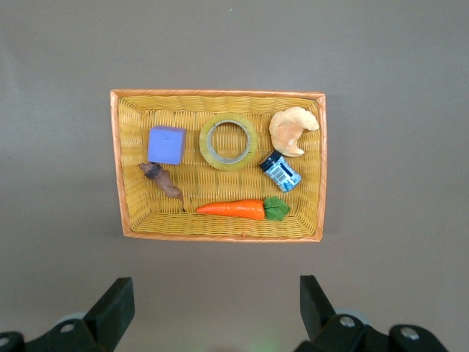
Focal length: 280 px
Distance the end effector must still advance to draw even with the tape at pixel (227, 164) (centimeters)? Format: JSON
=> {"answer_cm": 39.1}
